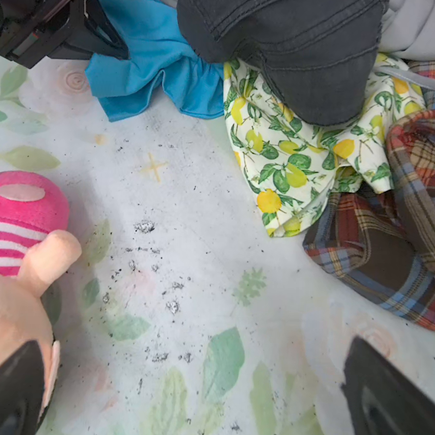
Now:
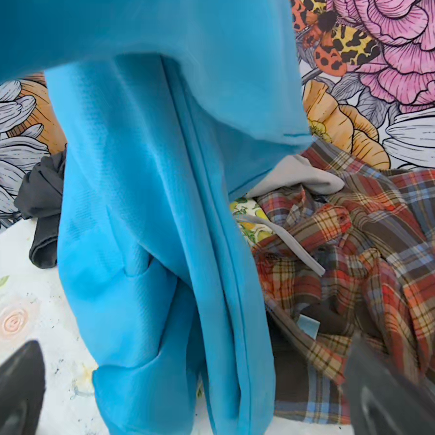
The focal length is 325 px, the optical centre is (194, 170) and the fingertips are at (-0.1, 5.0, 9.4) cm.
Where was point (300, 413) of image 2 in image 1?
[382, 298]
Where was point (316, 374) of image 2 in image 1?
[422, 271]
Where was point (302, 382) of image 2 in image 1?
[402, 272]
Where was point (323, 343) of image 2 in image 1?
out of view
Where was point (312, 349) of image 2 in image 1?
out of view
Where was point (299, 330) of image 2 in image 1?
out of view
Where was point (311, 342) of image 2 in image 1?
out of view
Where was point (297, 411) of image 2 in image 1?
[381, 294]
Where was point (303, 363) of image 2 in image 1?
[412, 254]
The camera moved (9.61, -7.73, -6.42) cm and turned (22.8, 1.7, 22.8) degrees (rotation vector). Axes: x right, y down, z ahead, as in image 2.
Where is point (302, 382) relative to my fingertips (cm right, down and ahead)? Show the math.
In image 1: (402, 272)
Lens distortion: small
Without the rotation = (402, 272) rotated by (-22.8, -1.7, -22.8) degrees = (477, 323)
Parallax in x = 477 - 302 = 175 px
Pixels from centre = 477 - 194 = 283 px
Depth = (focal length * move right - pixels from centre * move ahead) / parallax = (325 * 9.61 - 283 * (-6.42)) / 175 = (3123.25 - (-1816.86)) / 175 = 4940.11 / 175 = 28.2 cm
Right of the camera ≈ 9.4 cm
Down from the camera ≈ 17.2 cm
From the fingertips = (right, down, depth) - fingertips = (9.4, 17.2, 28.2) - (-0.1, 5.0, 9.4) = (9.5, 12.2, 18.8) cm
If I closed now, would that point be between the fingertips? no
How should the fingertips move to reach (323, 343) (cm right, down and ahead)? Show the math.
In image 1: out of view, so can't triangulate
Depth by eye ≈ 30.3 cm
Right of the camera ≈ 12.1 cm
Down from the camera ≈ 15.1 cm
From the fingertips = (right, down, depth) - fingertips = (12.1, 15.1, 30.3) - (-0.1, 5.0, 9.4) = (12.2, 10.1, 20.9) cm
If I closed now, would that point be between the fingertips? no
